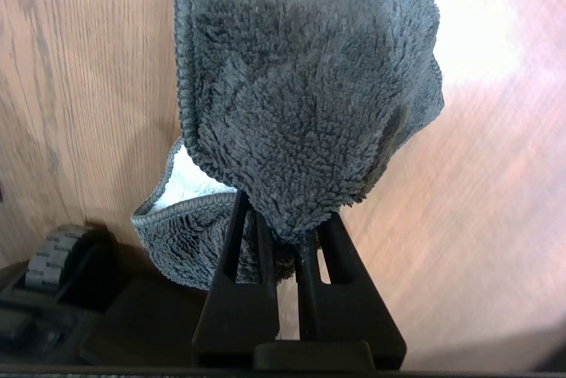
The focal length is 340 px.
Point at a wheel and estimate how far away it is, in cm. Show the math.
Location: (73, 238)
Opposite edges: (46, 237), (75, 269)
Size in the image = √((75 - 46)² + (269 - 237)²) = 43 px
Physical size ≈ 6.0 cm
Distance = focal length × physical size / size in the image = 340 × 6.0 / 43 = 47.4 cm
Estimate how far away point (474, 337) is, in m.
0.523
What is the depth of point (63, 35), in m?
0.394
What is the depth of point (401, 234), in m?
0.451
